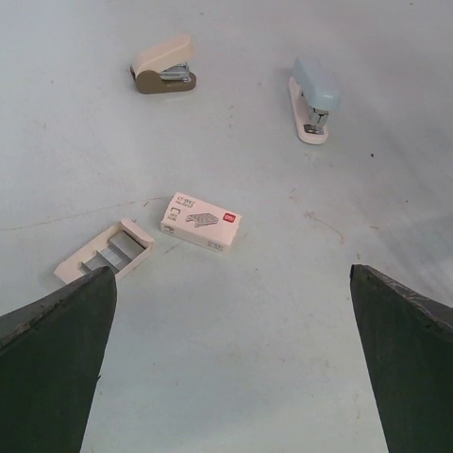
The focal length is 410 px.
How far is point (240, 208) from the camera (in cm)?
33.9
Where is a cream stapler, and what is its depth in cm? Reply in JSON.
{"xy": [160, 70], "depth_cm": 39.7}
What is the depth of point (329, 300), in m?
0.299
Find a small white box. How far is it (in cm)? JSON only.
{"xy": [200, 222], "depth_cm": 30.1}
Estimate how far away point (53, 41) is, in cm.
44.3
